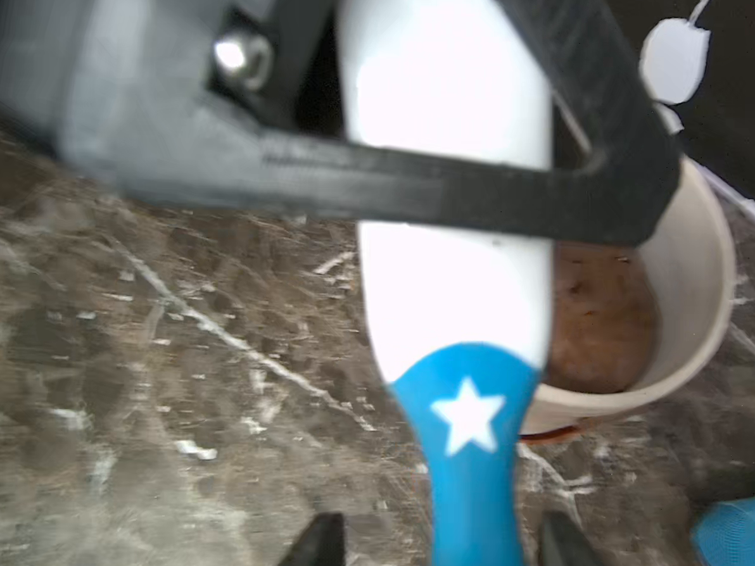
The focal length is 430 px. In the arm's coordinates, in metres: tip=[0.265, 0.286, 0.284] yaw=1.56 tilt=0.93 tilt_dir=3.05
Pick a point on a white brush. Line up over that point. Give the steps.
White brush: at (444, 112)
Going straight down, the gripper lands at: (437, 528)
Error right in the picture ≈ -0.007 m
Error up in the picture ≈ 0.056 m
Picture right, in the arm's axes = (cos(yaw), sin(yaw)) = (cos(1.56), sin(1.56)) = (0.011, 1.000)
Picture up, in the arm's axes = (-sin(yaw), cos(yaw)) = (-1.000, 0.011)
Move = error right × picture right + error up × picture up = -0.007 × (0.011, 1.000) + 0.056 × (-1.000, 0.011) = (-0.056, -0.006) m
Target = tip + move = (0.265, 0.286) + (-0.056, -0.006) = (0.209, 0.280) m
Length of the move = √((-0.056)² + (-0.006)²) = 0.056 m
Lined up before moving (within 0.02 m)? 0.056 ≥ 0.02, so no
